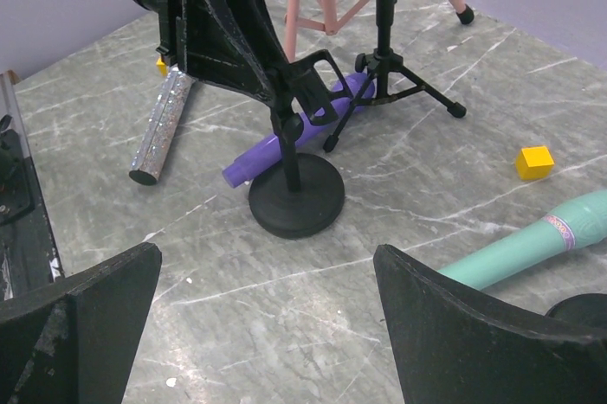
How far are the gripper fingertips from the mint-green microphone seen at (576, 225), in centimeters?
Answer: About 33.4cm.
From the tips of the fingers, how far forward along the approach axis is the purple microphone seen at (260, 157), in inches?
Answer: Something like 9.8in.
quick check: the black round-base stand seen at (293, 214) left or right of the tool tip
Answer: Going by the photo, right.
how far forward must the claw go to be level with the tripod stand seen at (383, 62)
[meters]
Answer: About 0.325m.
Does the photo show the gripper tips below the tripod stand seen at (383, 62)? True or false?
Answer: True.
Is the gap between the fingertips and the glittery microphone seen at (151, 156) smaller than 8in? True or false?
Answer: False
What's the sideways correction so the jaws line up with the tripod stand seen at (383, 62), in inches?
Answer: Should be 4.9in to the right.
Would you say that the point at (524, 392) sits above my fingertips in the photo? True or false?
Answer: False.
